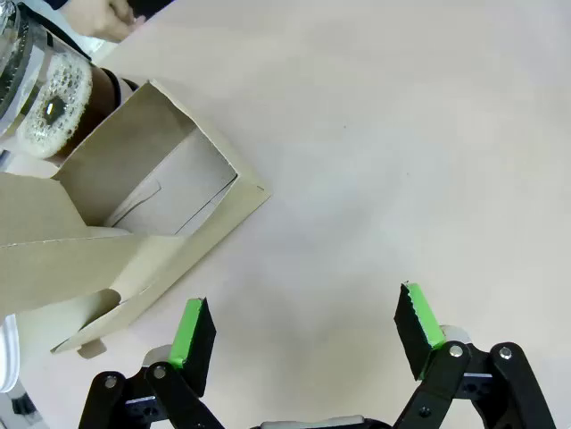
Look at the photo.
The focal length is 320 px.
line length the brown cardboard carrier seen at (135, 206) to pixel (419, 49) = 28.1 cm
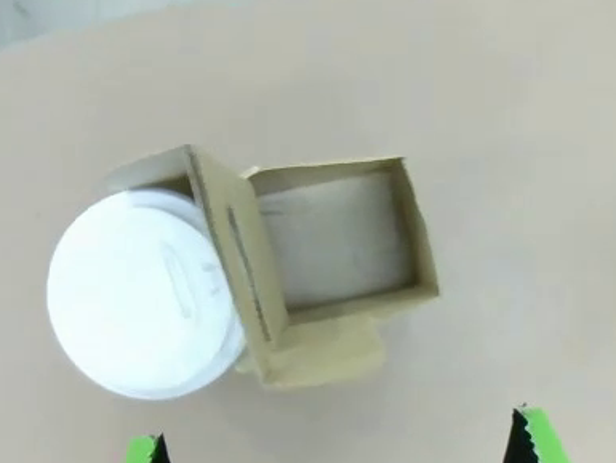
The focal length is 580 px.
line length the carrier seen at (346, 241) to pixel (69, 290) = 22.3 cm
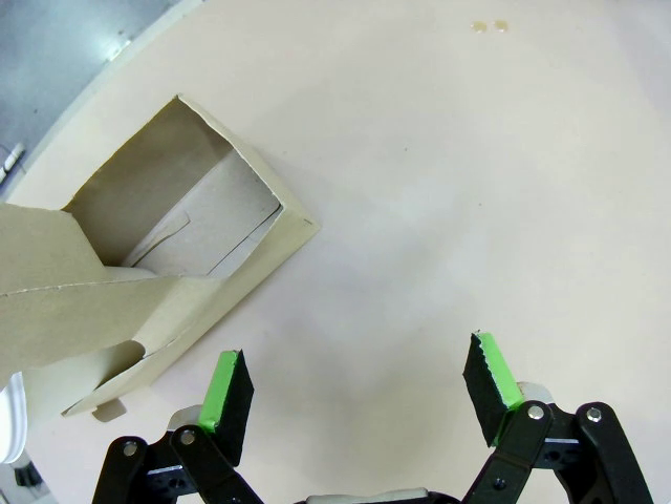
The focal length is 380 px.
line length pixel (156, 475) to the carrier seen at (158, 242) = 20.9 cm
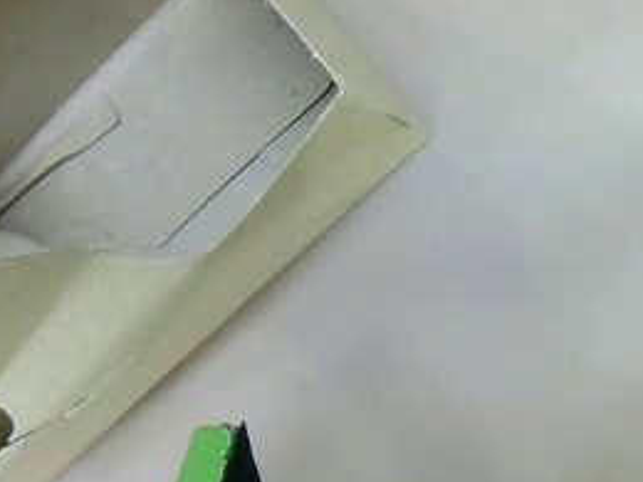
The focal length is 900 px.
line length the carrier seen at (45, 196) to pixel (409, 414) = 13.2 cm
